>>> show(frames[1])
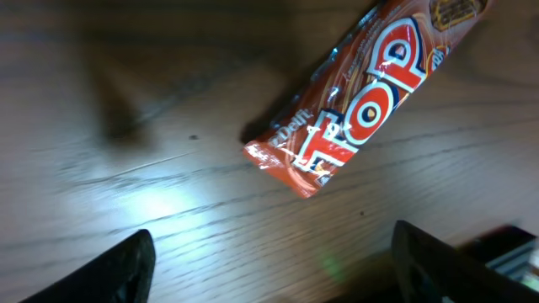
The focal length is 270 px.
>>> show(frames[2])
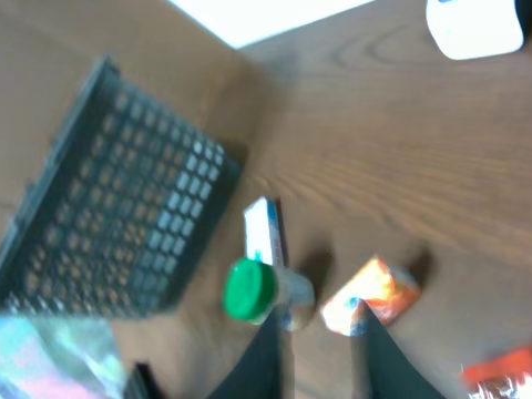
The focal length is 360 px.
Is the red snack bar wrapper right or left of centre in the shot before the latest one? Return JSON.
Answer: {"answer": "right"}
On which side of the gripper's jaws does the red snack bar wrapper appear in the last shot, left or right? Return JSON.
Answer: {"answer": "right"}
